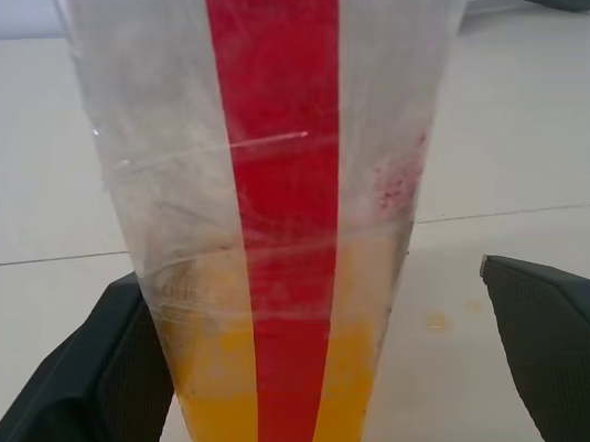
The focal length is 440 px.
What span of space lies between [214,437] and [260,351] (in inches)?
1.07

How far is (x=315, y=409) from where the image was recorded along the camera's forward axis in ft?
0.243

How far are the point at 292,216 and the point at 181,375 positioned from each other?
3.6 cm

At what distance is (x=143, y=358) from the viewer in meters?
0.069

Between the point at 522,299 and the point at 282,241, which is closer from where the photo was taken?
the point at 282,241

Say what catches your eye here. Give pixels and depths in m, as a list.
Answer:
- drink (221, 411): 0.074 m

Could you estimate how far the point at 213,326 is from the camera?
64mm

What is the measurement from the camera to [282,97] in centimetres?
5.4

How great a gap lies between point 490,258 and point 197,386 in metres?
0.069

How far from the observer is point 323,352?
65 mm

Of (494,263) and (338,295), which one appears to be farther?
(494,263)

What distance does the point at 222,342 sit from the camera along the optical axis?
0.065m

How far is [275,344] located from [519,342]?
51mm

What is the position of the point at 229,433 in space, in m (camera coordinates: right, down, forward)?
(-0.012, 0.039, 0.077)

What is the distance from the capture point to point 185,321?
0.216 ft

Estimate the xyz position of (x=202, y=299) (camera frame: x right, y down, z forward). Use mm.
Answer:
(-13, 11, 63)

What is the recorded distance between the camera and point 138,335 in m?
0.068
